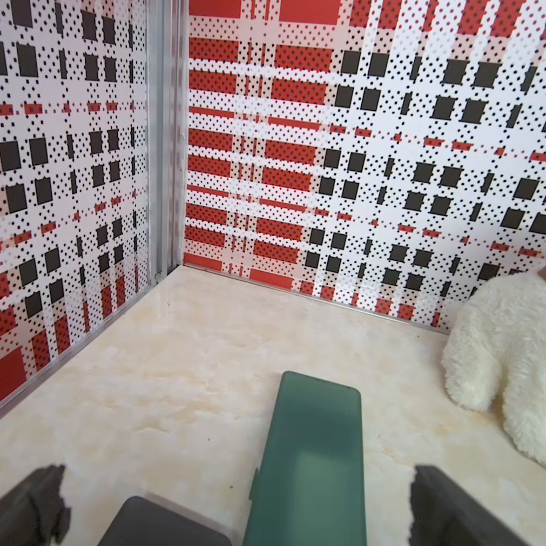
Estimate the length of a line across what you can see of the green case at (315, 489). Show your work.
Physical span ≈ 7.5 cm
Endpoints: (250, 489), (363, 489)
Span in pixels = 363 - 250 = 113 px
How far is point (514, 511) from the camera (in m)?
0.256
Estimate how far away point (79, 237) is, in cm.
40.6
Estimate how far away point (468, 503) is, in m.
0.078
